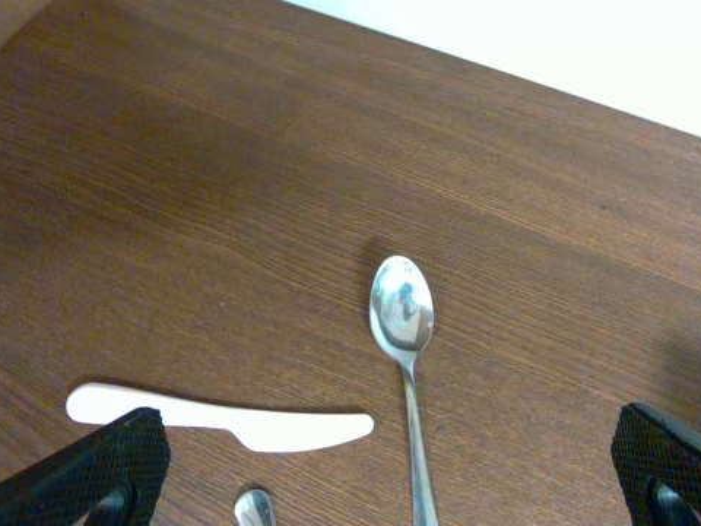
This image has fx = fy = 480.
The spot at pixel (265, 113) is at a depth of 39 cm.
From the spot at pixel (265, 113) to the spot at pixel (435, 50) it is 16 cm.
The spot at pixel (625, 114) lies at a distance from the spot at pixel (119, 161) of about 41 cm.
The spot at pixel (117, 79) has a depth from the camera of 41 cm.
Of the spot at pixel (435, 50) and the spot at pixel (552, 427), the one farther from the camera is the spot at pixel (435, 50).
